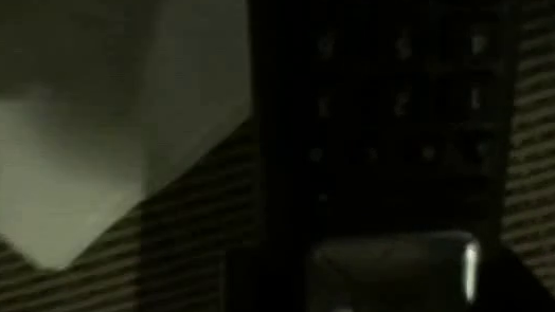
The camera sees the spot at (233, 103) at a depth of 21 centimeters.
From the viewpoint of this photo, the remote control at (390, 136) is 14 centimeters away.
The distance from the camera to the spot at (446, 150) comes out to 14 centimeters.
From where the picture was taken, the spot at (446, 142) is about 14 centimeters away.
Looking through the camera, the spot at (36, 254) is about 22 centimeters away.
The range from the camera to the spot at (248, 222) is 22 centimeters.
